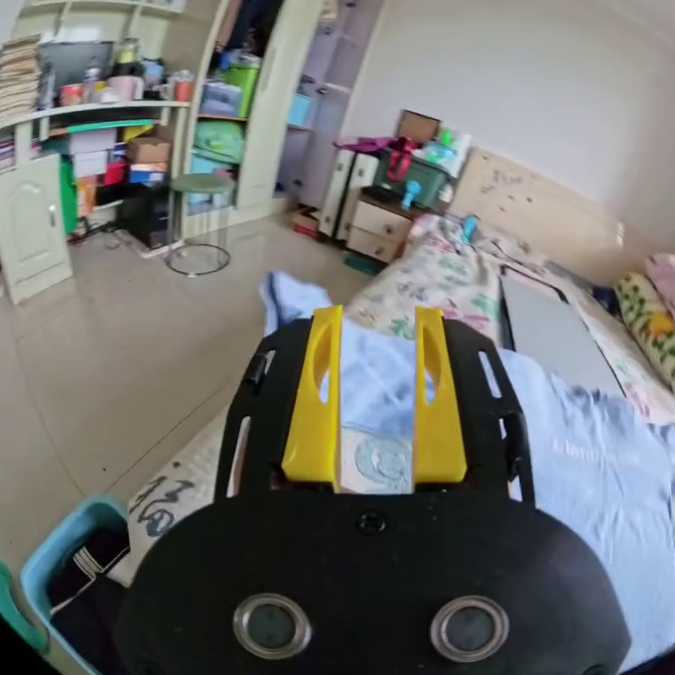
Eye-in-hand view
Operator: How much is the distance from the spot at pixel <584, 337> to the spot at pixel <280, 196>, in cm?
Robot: That's roughly 327.3 centimetres.
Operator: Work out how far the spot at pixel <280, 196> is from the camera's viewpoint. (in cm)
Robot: Depth: 305.8 centimetres.
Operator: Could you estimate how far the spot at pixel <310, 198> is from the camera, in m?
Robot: 3.117 metres from the camera.
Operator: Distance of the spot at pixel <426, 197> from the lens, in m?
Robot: About 2.201 metres.
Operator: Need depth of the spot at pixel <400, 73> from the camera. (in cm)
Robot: It's about 195.0 centimetres away.
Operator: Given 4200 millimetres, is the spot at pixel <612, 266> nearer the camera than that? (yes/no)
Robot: yes
